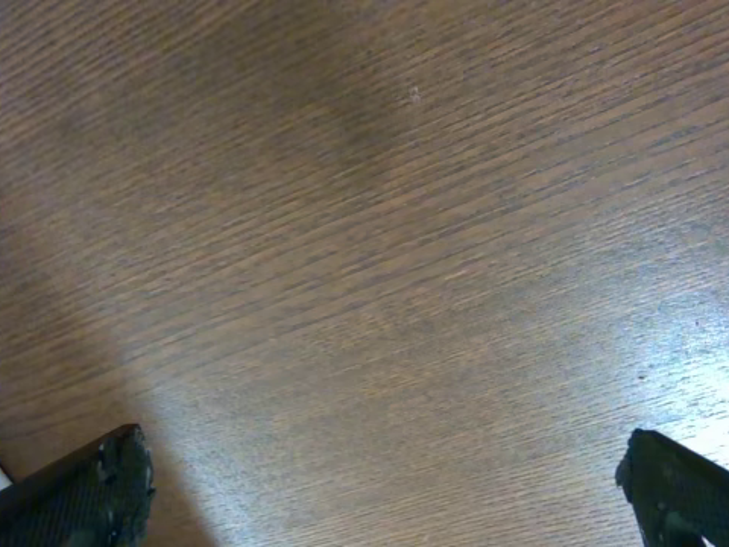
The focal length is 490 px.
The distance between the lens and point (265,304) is 186 millimetres.
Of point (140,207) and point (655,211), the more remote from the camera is point (140,207).
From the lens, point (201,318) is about 191 millimetres away.
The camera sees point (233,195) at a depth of 174 millimetres.
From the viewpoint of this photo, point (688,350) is 168 millimetres away.
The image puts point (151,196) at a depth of 179 millimetres.
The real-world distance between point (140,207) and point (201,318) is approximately 46 millimetres.
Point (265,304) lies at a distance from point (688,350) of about 153 millimetres.
